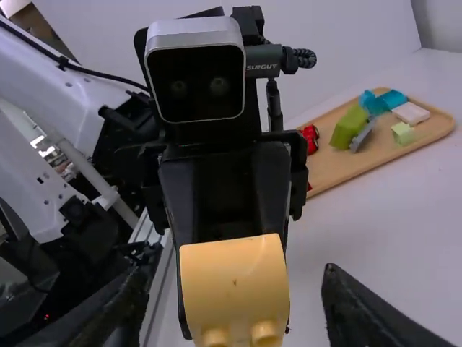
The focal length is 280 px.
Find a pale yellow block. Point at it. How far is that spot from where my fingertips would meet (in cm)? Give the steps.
Where the fingertips would meet: pixel (233, 280), depth ≈ 9.5 cm
Pale yellow block: pixel (234, 281), depth ≈ 8.3 cm
Forward = object depth - fingertip depth = 8.3 - 9.5 = -1.2 cm
Right of the fingertips ≈ 0.0 cm
Down from the fingertips ≈ -0.4 cm
Straight-line distance = √(forward² + right² + down²) = √((-1.2)² + 0.0² + (-0.4)²) = 1.3 cm
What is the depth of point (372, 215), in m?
0.37
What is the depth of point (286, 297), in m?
0.08
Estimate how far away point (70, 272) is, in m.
0.38
